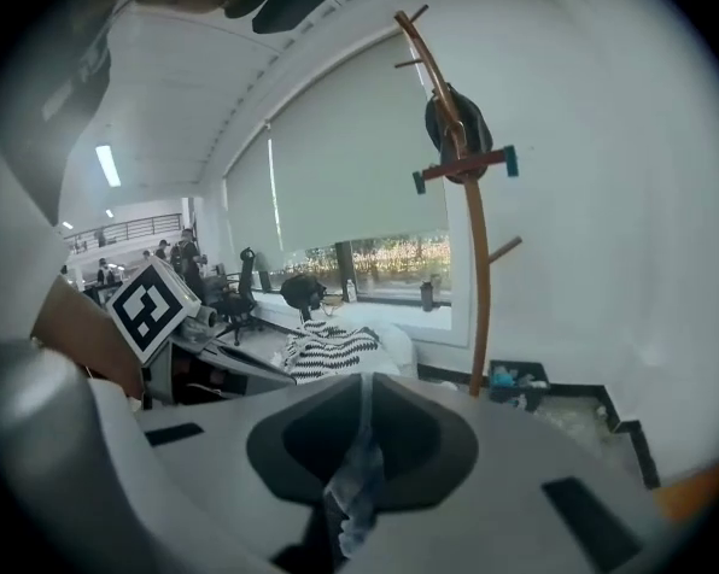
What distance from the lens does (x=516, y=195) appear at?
0.571 metres

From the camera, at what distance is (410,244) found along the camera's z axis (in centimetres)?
122.4

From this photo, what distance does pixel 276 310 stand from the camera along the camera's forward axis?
1.977 meters

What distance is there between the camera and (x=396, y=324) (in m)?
1.095

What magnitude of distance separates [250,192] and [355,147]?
5.752ft

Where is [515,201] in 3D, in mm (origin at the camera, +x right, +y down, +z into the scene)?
(661, -364, 581)

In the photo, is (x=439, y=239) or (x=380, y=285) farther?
(x=380, y=285)

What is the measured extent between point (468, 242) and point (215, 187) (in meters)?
3.981

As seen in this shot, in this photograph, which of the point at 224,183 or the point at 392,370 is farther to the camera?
the point at 224,183

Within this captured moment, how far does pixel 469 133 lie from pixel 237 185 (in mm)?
3174

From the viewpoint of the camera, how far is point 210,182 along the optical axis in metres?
2.682

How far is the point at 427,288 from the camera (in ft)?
3.725

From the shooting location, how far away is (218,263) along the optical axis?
2.973 meters

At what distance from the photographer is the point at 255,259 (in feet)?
7.882

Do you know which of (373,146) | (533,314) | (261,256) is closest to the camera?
(533,314)

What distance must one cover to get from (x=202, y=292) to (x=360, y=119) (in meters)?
2.866

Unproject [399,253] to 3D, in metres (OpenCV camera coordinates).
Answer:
(0.296, -0.244, 1.302)

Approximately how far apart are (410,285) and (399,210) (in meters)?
0.546

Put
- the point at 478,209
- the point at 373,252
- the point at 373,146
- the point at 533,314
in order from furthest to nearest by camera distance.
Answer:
the point at 373,252
the point at 373,146
the point at 533,314
the point at 478,209

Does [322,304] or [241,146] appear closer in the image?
[322,304]

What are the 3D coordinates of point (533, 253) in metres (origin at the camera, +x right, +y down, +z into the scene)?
(0.745, -0.143, 0.586)

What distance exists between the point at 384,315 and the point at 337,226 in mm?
786

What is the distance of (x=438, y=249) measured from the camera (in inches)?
44.05
